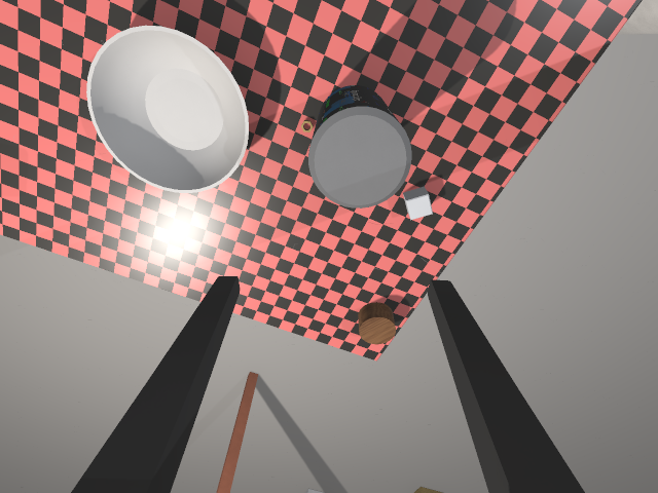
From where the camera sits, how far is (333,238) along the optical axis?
1.284ft

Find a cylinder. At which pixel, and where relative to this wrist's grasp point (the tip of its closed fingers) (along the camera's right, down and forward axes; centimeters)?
(376, 323), offset (5.4, 7.5, 28.1)

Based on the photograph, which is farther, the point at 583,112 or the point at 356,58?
the point at 583,112

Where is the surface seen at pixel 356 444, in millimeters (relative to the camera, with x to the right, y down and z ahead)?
(162, 1180, 2118)

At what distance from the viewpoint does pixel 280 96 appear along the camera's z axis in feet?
1.046

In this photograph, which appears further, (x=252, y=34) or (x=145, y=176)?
(x=145, y=176)

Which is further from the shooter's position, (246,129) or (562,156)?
(562,156)

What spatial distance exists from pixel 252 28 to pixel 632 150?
4.731 feet

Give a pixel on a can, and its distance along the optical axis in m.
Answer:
(358,149), 0.220 m

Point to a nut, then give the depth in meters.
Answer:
(311,124), 0.326 meters

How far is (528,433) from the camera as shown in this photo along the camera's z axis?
81mm

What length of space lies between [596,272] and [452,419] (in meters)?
1.081

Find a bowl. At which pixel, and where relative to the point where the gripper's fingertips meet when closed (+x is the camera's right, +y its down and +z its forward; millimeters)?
[168,109], offset (-148, -139, 188)

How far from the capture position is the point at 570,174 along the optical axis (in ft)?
4.132

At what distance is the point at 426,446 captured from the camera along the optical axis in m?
2.111

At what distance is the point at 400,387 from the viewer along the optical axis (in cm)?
185.4

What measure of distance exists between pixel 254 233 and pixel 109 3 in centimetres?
23.0

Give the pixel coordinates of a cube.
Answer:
(417,202)

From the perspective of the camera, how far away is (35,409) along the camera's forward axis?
2.021 m

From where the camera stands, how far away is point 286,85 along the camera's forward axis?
0.314m

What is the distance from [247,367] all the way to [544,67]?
1.788m

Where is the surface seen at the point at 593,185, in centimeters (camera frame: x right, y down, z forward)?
(95.3, -22.0, 127.8)
